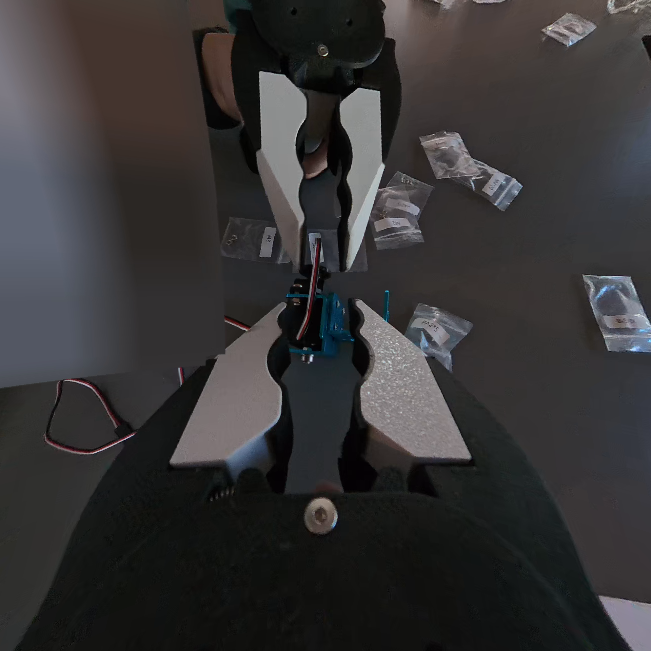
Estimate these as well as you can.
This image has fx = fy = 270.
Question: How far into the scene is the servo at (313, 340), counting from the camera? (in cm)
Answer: 15.5 centimeters

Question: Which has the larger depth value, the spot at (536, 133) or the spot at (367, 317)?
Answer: The spot at (536, 133)

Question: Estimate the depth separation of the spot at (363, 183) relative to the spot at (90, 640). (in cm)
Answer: 11.8 centimeters

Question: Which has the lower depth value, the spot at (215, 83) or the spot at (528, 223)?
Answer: The spot at (215, 83)

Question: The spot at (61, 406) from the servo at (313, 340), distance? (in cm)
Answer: 18.2 centimeters

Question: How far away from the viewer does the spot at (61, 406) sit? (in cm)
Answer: 18.7 centimeters

